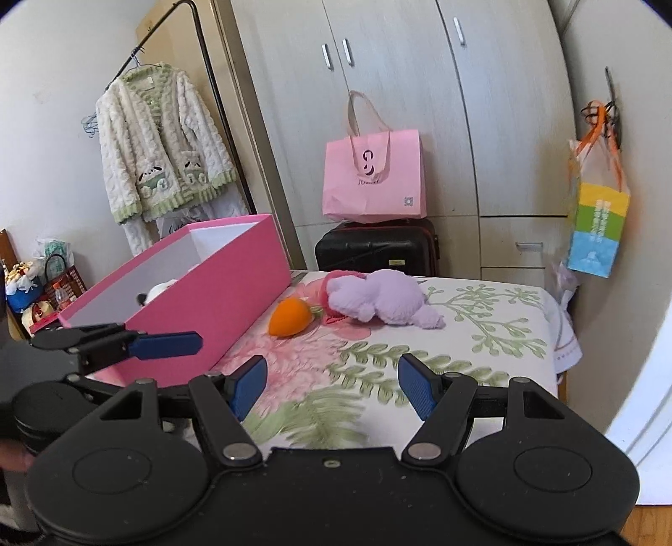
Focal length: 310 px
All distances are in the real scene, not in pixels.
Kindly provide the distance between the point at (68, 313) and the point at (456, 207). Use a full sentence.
Measured point to point, the point at (68, 313) and the point at (456, 207) are 103.1 cm apart.
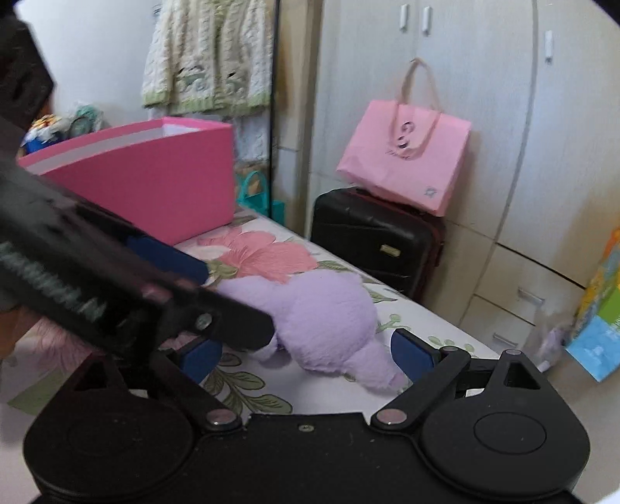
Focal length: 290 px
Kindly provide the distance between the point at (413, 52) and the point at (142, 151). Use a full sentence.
Measured point to point, the point at (413, 52) and the point at (142, 151) are 80.6 cm apart.
